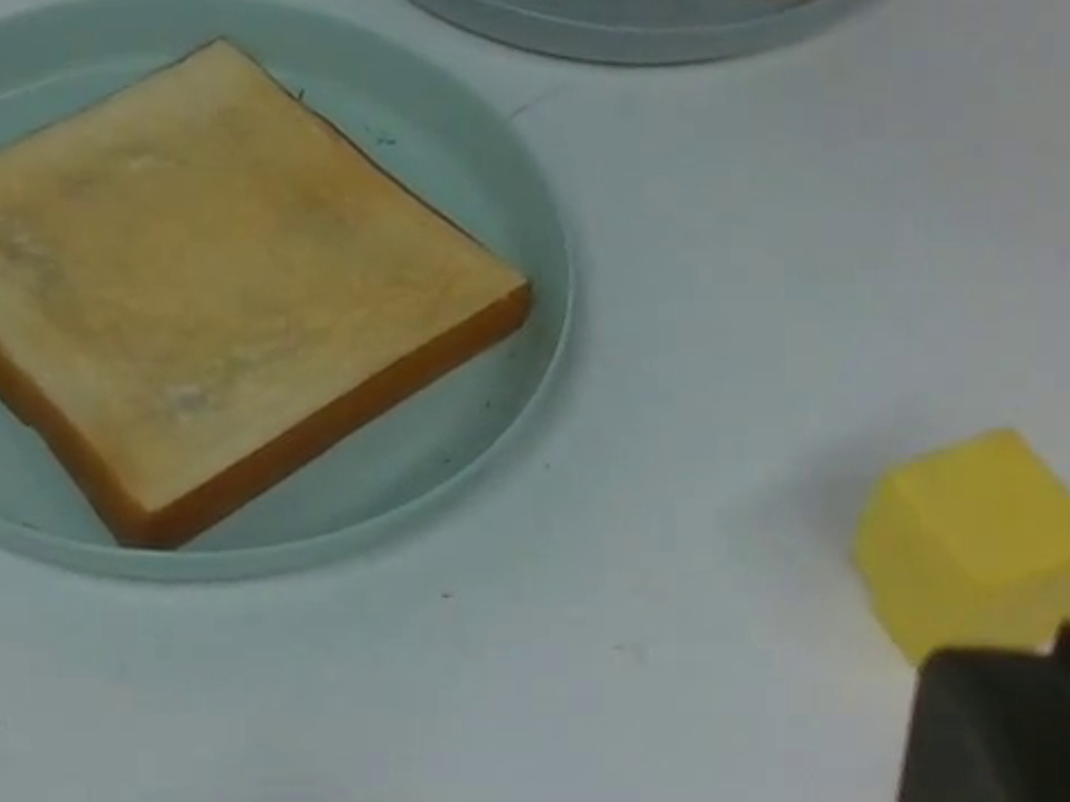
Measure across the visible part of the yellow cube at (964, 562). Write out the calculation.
Actual size ~ 4.7 cm
Opposite edges: (889, 630), (1058, 479)
Size in pixels = sqrt((1058 - 889)**2 + (630 - 479)**2) = 227 px
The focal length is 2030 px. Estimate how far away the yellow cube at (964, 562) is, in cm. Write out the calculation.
Distance = focal length * actual size / size in pixels = 2030 * 4.7 / 227 = 42.0 cm
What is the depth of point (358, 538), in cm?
43.5
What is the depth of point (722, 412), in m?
0.48
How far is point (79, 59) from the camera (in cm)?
54.1
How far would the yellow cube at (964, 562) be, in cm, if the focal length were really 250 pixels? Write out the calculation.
Distance = focal length * actual size / size in pixels = 250 * 4.7 / 227 = 5.2 cm
